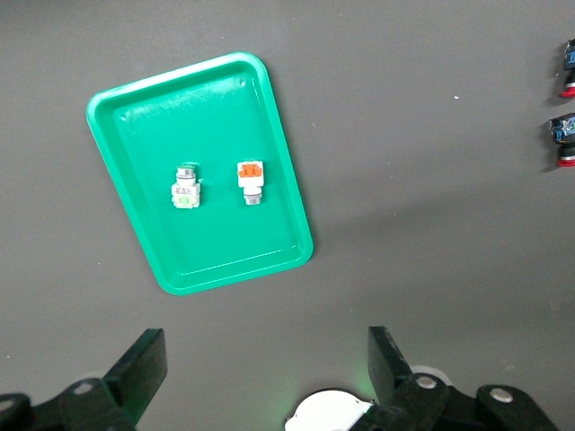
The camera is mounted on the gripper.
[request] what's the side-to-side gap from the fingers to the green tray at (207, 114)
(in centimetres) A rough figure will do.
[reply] 11 cm left or so.
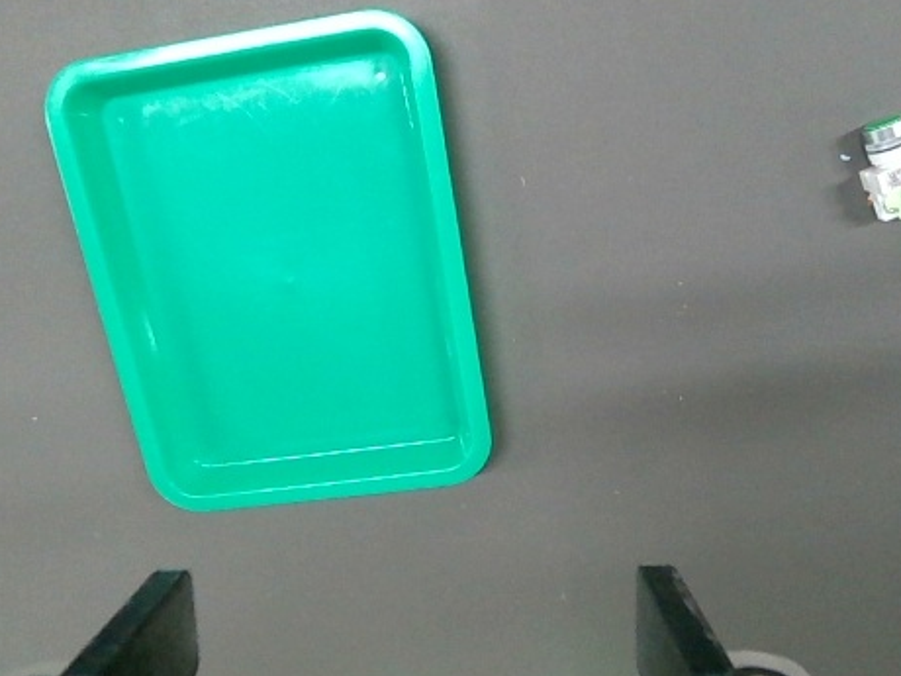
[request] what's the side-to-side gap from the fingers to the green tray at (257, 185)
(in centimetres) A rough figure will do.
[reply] 14 cm left or so.
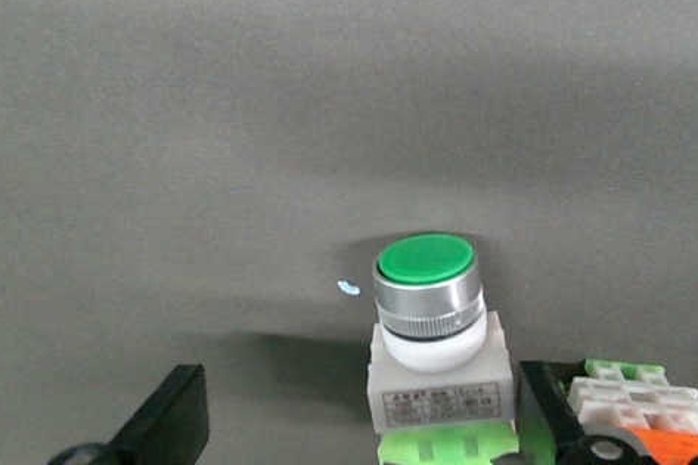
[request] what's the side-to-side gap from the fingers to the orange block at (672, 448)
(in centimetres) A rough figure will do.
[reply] 8 cm right or so.
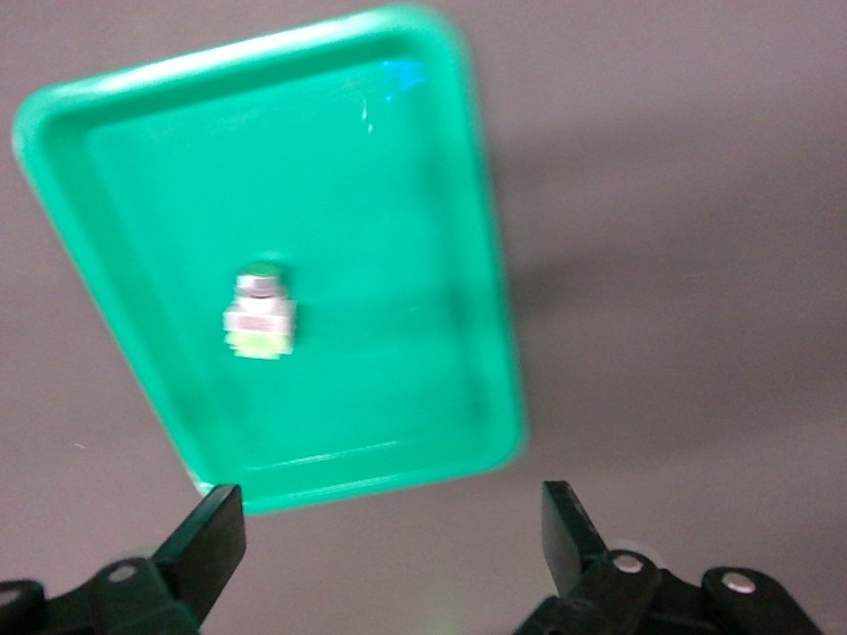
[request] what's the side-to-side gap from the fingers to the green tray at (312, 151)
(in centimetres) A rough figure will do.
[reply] 6 cm left or so.
